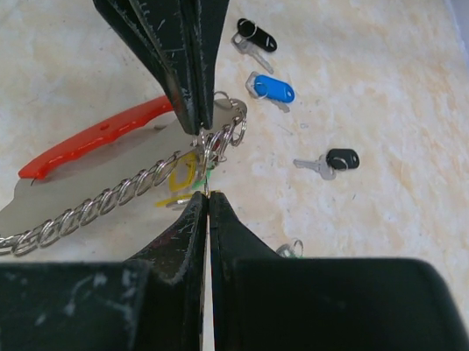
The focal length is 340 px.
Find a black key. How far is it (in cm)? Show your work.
Pixel: (248, 29)
Edge pixels: (237, 23), (276, 46)
Apparent size = sqrt((276 - 237)^2 + (46 - 23)^2) = 45 px
Real size ≈ 4.7 cm
Depth = focal length * real size / apparent size = 340 * 4.7 / 45 = 35.5 cm
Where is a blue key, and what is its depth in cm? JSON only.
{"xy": [269, 87], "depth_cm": 32.8}
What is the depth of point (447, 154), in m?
0.466
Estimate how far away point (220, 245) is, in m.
0.087
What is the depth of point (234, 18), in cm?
33.7
